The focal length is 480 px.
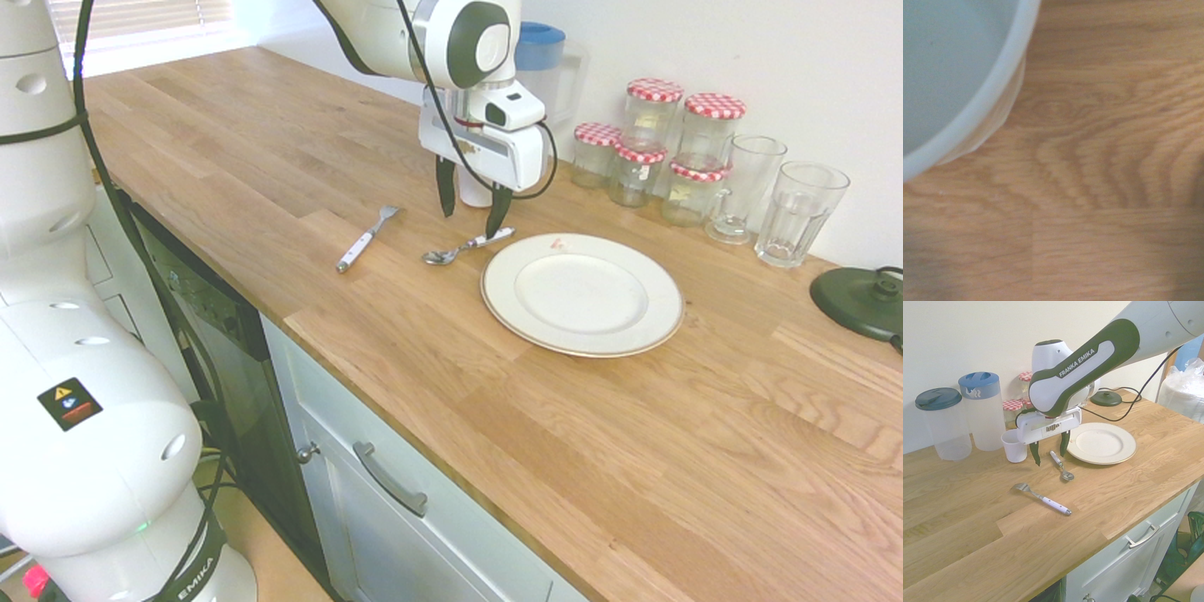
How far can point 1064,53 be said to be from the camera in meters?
0.167

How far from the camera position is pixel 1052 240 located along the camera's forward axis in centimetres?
16.7

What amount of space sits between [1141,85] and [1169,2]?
0.030 m

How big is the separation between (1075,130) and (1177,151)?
36mm

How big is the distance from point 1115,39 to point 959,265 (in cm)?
9.6

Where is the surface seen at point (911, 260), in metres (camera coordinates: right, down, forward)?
(-0.049, 0.038, 0.166)

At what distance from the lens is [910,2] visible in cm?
16.2

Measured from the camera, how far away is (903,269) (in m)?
0.166

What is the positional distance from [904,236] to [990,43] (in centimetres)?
7.3

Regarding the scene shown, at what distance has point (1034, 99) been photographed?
0.167 meters

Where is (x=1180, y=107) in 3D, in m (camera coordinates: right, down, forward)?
(0.044, -0.015, 0.168)

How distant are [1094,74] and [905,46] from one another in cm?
6.6

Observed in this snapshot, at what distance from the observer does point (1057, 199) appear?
0.548 ft

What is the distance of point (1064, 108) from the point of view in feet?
0.548

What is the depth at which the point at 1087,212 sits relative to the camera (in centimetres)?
16.7

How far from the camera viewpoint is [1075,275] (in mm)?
167

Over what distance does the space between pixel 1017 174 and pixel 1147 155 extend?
46 millimetres

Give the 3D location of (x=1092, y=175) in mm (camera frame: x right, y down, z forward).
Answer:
(14, 9, 167)
